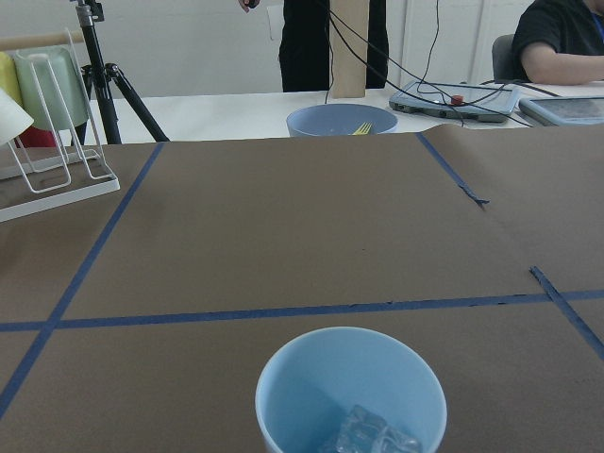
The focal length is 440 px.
From the viewpoint of this photo, the point at (280, 301) is 0.358 meters away.
Between the point at (562, 31) and the point at (529, 397), the one lying at greater depth is the point at (562, 31).
From the viewpoint of this photo, the point at (280, 259) is 0.408 meters away.
Of the point at (20, 286) and the point at (31, 341), the one farther from the camera is the point at (20, 286).
